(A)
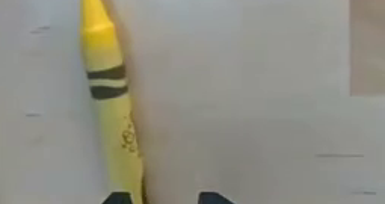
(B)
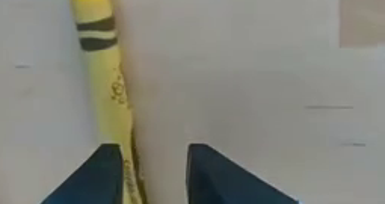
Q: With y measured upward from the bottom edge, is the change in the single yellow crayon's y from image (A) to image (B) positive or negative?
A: Positive
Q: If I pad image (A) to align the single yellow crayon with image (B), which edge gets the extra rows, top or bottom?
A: Bottom
